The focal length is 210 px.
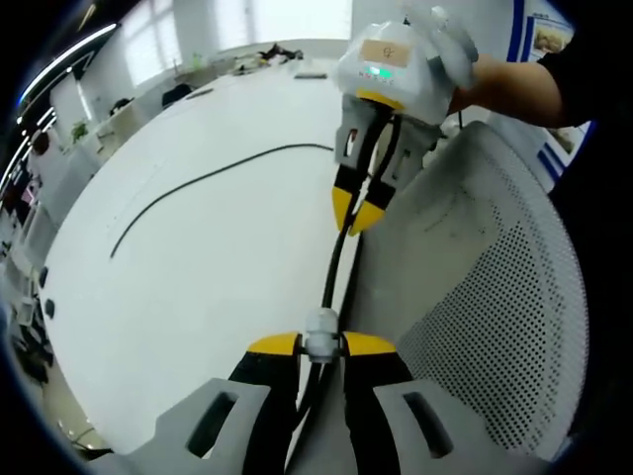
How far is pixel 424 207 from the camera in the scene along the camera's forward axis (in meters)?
0.228

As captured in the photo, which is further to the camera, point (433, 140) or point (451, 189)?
point (451, 189)

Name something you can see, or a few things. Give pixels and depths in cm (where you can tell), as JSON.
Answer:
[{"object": "white table", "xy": [199, 298], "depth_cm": 25.9}, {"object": "thin black cable", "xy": [335, 265]}, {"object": "white plastic cable gland", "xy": [321, 326]}]

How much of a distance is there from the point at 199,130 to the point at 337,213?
0.640 metres

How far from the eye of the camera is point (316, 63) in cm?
111.1

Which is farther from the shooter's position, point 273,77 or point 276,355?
point 273,77

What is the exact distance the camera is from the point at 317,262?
0.291 meters

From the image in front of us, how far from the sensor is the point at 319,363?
0.347ft

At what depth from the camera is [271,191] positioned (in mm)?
368

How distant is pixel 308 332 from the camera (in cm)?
11.0

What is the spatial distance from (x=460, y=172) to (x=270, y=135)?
45.5cm

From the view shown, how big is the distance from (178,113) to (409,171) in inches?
42.35

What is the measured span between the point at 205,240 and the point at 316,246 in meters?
0.186

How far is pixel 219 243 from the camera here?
309 mm

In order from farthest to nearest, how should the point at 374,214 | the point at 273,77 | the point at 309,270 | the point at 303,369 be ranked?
the point at 273,77
the point at 309,270
the point at 303,369
the point at 374,214

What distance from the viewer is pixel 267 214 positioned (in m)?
0.339

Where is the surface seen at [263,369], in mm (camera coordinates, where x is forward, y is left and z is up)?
(67, 22, -50)

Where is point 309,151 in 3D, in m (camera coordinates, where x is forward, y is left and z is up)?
(0.435, 0.023, 0.192)
